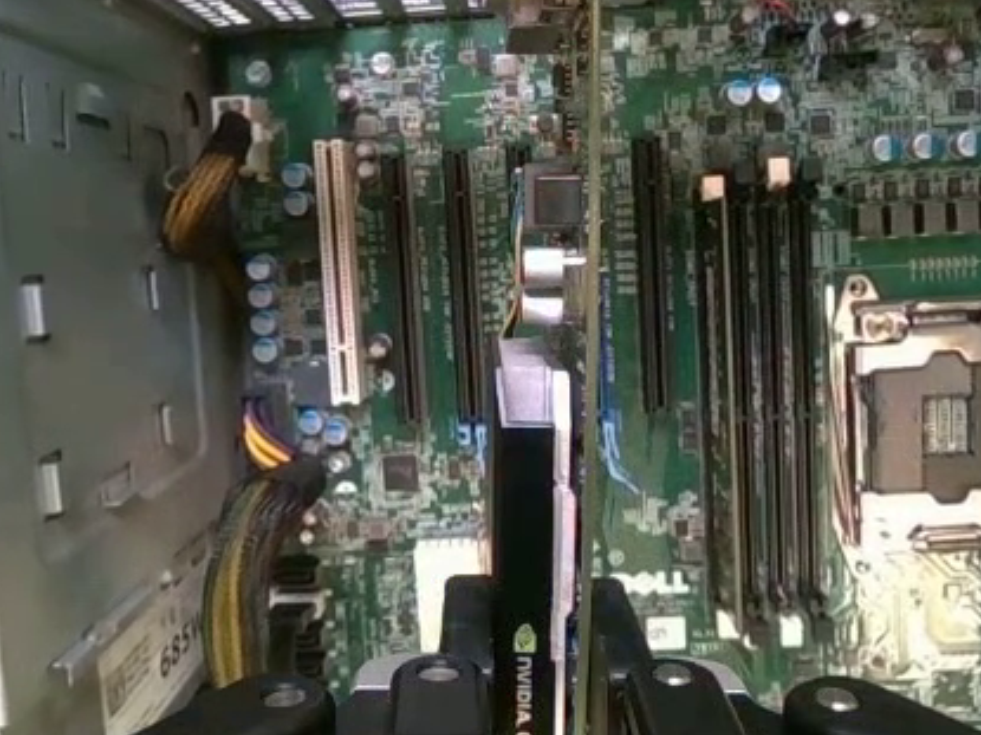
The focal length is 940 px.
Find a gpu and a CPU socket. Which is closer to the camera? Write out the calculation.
Gpu: pixel (537, 454), depth ~ 13.3 cm
CPU socket: pixel (941, 428), depth ~ 30.5 cm
Depths: 13.3 < 30.5
Closer: gpu
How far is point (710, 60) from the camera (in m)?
0.30
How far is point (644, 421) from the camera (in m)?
0.31
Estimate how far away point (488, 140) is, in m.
0.30
